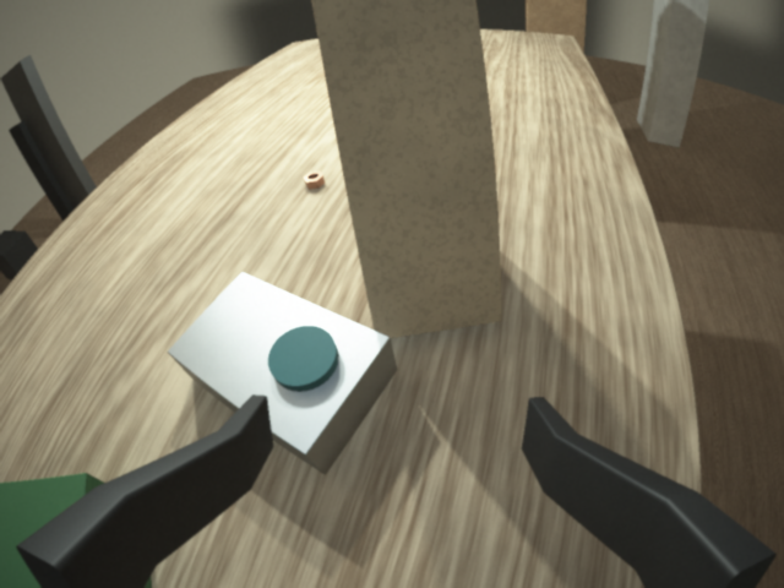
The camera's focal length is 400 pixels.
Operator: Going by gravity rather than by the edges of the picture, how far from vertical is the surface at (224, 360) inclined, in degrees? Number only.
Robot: 90
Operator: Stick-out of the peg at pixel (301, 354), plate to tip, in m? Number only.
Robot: 0.007
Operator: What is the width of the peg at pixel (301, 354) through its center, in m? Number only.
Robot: 0.040
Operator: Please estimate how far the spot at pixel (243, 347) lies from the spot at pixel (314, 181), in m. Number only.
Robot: 0.222
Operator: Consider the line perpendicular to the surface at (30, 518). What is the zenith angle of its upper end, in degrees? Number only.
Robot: 0
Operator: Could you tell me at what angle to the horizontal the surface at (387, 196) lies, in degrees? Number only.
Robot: 70
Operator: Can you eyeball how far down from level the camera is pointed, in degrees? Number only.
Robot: 48
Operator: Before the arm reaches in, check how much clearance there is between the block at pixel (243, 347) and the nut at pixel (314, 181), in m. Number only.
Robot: 0.155
